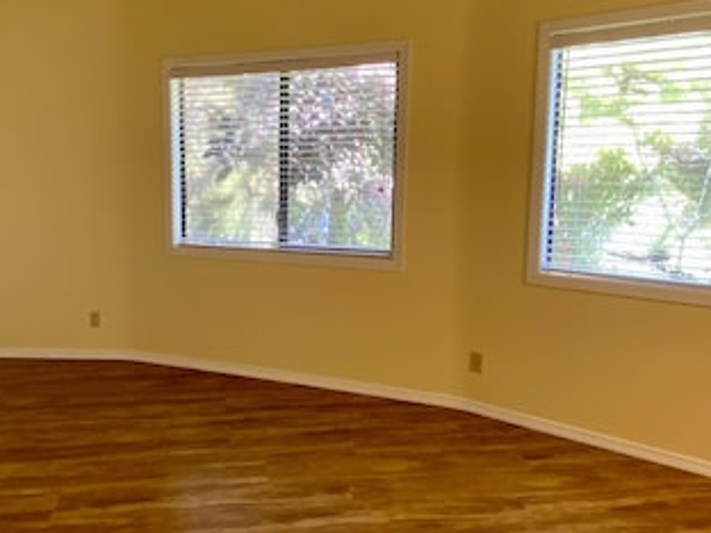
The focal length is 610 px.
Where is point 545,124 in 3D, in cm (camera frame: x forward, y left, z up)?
(301, -87, 68)

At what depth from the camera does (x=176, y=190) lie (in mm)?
3741

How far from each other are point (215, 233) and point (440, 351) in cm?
153

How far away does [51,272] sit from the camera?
3863 millimetres

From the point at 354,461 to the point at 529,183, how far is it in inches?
61.4

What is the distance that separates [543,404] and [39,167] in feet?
10.8

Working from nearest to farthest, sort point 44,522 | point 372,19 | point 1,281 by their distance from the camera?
point 44,522 < point 372,19 < point 1,281

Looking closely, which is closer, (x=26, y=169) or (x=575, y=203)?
(x=575, y=203)

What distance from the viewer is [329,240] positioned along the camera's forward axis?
141 inches

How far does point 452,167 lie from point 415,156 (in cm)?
20

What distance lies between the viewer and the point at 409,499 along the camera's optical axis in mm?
2559

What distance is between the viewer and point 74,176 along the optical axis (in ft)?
12.3

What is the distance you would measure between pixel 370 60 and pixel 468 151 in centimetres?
72

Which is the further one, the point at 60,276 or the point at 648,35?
the point at 60,276

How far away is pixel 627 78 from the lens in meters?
2.87

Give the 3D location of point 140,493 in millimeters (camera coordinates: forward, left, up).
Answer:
(2459, 892, -918)

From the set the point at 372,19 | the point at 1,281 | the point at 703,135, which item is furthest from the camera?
the point at 1,281

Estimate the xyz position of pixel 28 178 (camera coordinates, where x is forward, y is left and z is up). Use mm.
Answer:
(3728, 2137, 574)

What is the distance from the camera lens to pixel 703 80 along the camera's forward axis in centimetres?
272

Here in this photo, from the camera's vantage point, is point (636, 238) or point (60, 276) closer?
point (636, 238)

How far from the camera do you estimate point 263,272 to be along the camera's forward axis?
369cm

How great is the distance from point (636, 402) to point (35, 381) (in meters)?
3.24

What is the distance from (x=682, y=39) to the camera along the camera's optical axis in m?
2.73
